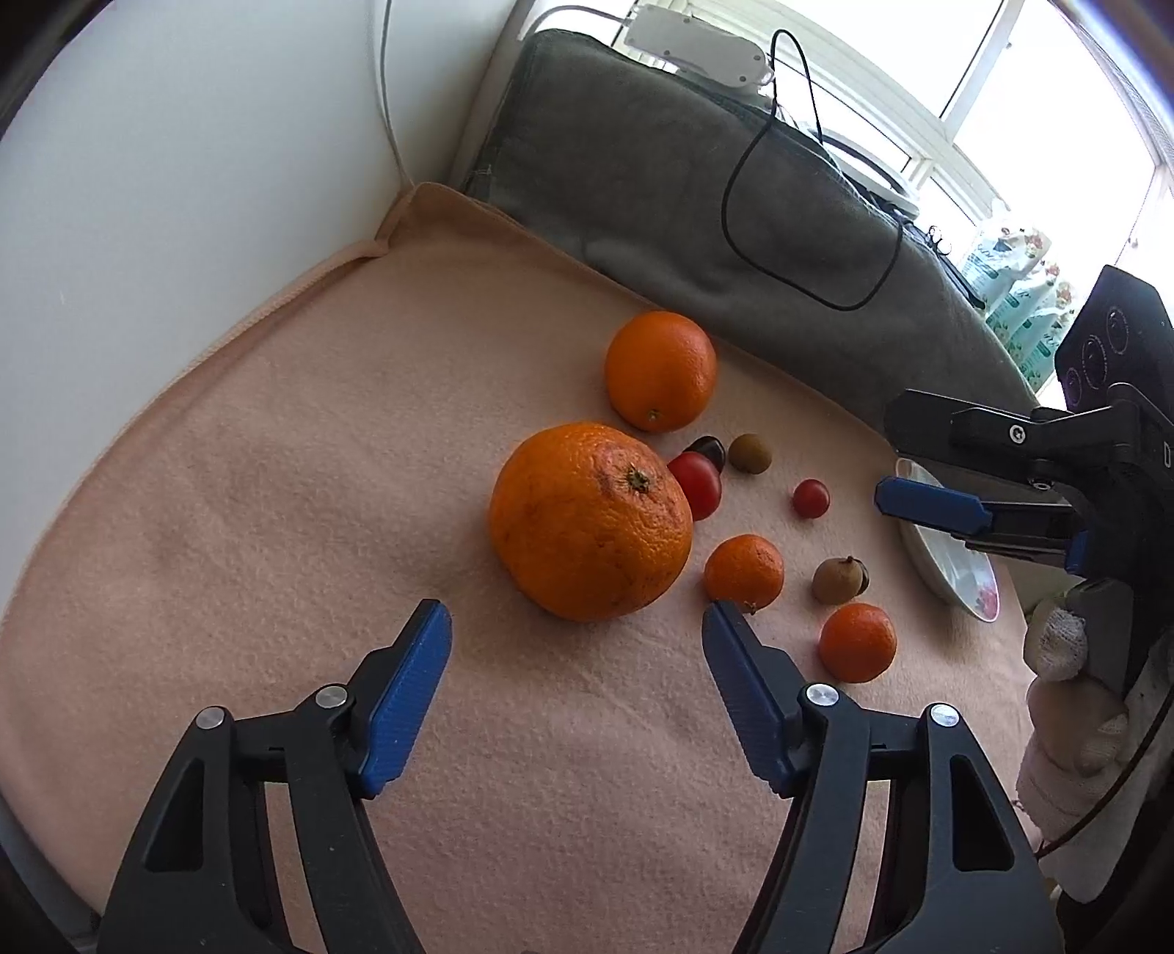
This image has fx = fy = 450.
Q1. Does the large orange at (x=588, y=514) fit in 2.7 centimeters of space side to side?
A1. no

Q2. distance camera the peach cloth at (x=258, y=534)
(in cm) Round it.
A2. ~13 centimeters

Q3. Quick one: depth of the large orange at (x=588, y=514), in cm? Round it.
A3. ~13 centimeters

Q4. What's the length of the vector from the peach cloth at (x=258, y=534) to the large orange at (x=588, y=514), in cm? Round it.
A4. ~12 centimeters

